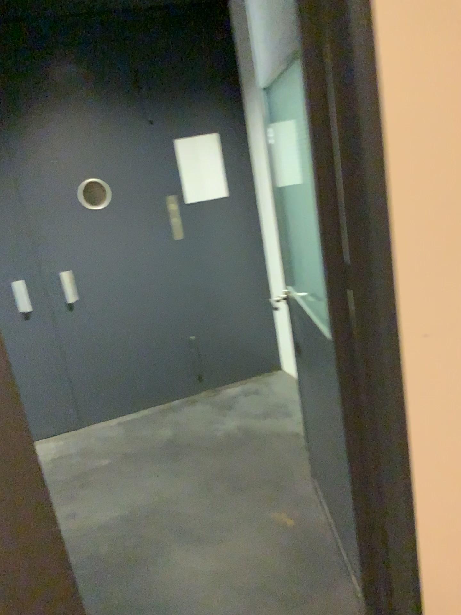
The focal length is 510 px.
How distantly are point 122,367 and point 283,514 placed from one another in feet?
5.59

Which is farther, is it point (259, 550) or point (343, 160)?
point (259, 550)

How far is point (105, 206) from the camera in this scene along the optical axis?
3.37 metres

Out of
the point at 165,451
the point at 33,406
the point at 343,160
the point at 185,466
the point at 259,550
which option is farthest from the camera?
the point at 33,406

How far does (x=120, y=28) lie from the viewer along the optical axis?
3.17 m

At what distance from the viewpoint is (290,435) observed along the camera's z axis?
305 centimetres

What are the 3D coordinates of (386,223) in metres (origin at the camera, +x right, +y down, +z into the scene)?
(0.37, -0.18, 1.20)

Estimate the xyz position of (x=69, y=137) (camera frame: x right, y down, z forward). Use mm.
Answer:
(-998, -1023, 3209)

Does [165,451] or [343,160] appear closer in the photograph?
[343,160]

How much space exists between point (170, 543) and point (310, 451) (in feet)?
2.66

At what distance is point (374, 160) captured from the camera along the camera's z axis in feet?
3.76

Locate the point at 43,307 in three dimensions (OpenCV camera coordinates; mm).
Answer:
(-1222, 44, 3371)

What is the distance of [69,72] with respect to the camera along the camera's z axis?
3139 mm

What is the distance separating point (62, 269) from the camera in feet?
11.0

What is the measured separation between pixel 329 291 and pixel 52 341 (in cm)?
250

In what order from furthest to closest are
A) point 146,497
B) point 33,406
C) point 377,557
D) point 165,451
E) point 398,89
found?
point 33,406, point 165,451, point 146,497, point 377,557, point 398,89

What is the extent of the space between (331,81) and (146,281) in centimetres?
253

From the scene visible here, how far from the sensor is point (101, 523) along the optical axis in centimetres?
251

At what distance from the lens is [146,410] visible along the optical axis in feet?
12.0

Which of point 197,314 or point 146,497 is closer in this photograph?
point 146,497

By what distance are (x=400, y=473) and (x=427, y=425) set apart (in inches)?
5.7

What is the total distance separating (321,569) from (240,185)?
8.21 ft

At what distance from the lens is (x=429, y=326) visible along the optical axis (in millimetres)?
1311
